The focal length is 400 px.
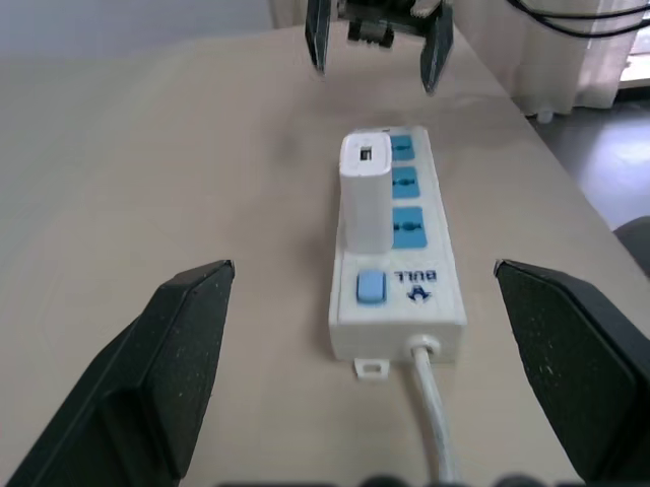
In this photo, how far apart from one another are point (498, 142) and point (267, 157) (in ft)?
0.623

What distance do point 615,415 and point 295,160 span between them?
0.296 meters

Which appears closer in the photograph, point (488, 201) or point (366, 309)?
point (366, 309)

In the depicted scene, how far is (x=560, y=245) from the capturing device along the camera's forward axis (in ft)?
0.756

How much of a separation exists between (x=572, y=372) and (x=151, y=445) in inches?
2.92

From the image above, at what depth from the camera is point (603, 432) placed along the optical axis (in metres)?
0.063

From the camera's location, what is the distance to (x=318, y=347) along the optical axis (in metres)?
0.194

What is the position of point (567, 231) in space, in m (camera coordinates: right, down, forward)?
(0.145, -0.008, 0.238)

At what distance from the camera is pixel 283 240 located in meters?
0.254

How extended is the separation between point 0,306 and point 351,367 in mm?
222

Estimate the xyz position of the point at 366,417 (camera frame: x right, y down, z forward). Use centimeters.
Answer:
(1.7, 7.2, 16.7)

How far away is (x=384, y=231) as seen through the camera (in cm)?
18.7

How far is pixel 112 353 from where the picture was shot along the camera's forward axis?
0.209ft

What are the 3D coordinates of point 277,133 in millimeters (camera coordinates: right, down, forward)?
(-44, -105, 374)

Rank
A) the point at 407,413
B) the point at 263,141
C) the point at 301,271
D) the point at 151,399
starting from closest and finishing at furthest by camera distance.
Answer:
the point at 151,399, the point at 407,413, the point at 301,271, the point at 263,141

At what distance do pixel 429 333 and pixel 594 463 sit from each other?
0.342ft

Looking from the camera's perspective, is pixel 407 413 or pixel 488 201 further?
pixel 488 201

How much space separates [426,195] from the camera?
22.4 cm

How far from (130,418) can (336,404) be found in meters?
0.124

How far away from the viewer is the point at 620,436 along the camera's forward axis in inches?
2.36

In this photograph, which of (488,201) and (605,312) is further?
(488,201)

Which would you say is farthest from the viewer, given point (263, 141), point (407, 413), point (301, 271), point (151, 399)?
point (263, 141)

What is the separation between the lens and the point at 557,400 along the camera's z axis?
76 mm
